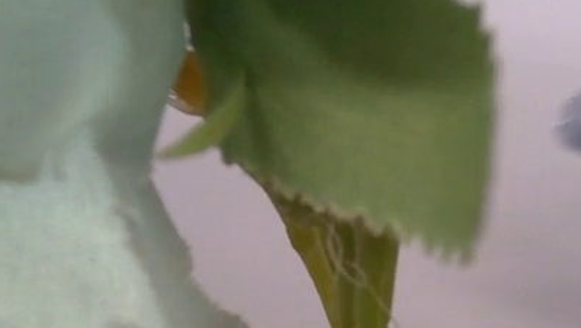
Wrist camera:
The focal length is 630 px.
What is the distance between the camera and the point at <279, 267>?
68.2 centimeters
What's the range from the camera to the point at <266, 295>?
69.8 centimeters
Tell me how far it is between the point at <509, 215> and the point at <514, 6>.
17.6 centimeters
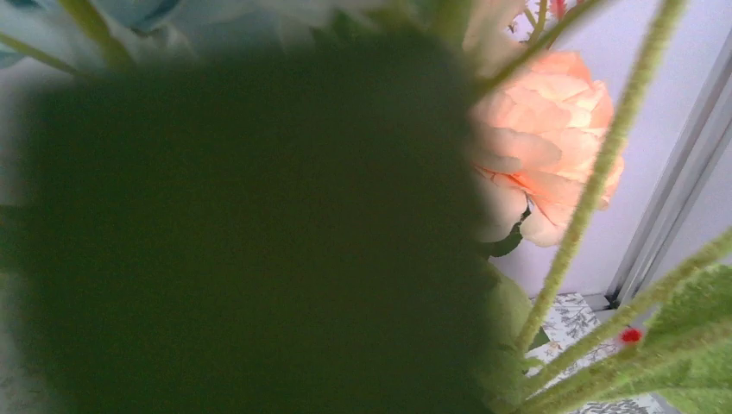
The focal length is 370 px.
What is the distance between the camera and the point at <690, 165>?
41.4 centimeters
What's the range from the camera to the point at <639, 271>?
51.4 centimeters
Tell me how far it is between the point at <605, 56> and the point at <690, 165>.
18.0 centimeters
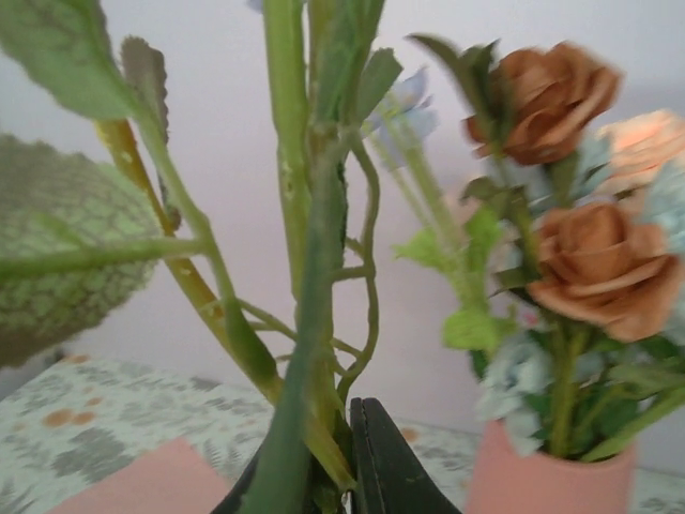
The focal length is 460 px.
What is the distance between the camera and the point at <177, 292>?
73.0 centimeters
What's the range from the camera to the point at <534, 103>?
16.7 centimeters
Tell me how far it is between the point at <386, 431> and the point at <536, 273>.
14.4 centimeters
